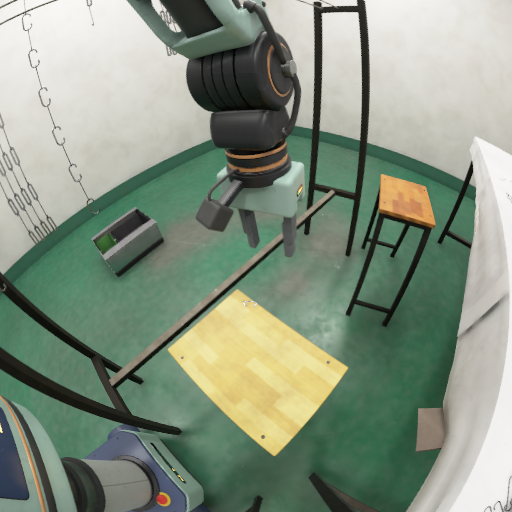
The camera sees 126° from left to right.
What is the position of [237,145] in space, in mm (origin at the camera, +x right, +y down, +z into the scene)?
(-16, -98, 190)

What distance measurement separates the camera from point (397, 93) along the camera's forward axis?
5.037 ft

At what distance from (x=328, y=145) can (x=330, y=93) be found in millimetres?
624

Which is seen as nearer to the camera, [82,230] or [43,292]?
[43,292]

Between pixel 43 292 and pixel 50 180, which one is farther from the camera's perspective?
pixel 50 180

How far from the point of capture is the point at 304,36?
168.8 cm

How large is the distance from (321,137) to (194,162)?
1515 mm

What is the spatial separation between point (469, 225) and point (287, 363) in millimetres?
1921

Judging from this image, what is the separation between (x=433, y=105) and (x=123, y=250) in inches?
107.62

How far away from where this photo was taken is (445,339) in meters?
0.805

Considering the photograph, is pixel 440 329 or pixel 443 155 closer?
pixel 440 329

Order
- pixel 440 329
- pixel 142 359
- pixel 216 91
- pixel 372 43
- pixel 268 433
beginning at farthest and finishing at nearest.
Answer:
pixel 372 43 > pixel 440 329 > pixel 142 359 > pixel 268 433 > pixel 216 91

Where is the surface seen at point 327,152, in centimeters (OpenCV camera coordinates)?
(76.9, -111.3, 226.2)

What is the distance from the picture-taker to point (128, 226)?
147.5 centimetres

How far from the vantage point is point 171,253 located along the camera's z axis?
4.554 ft

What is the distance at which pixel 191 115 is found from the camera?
7.065 feet

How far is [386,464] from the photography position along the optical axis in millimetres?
513

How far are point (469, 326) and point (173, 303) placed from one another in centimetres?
117.3

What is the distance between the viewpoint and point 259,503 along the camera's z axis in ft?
1.446

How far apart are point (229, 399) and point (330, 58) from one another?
9.203 feet

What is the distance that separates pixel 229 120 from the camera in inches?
7.10

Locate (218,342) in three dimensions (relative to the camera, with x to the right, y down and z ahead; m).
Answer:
(-0.086, 0.197, 0.503)

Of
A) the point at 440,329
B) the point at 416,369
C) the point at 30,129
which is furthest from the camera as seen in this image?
the point at 30,129
